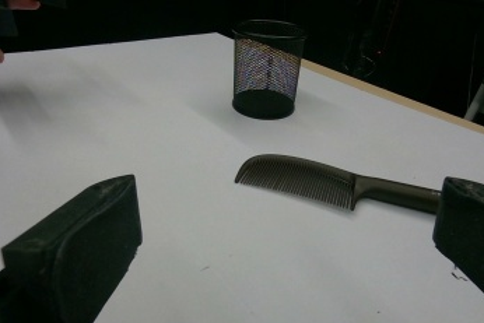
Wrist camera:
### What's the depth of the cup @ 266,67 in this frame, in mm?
about 340 millimetres

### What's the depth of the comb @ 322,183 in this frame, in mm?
about 267 millimetres

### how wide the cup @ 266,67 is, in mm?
about 76 millimetres

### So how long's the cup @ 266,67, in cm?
about 12.6 centimetres

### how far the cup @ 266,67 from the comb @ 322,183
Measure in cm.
about 15.3 centimetres

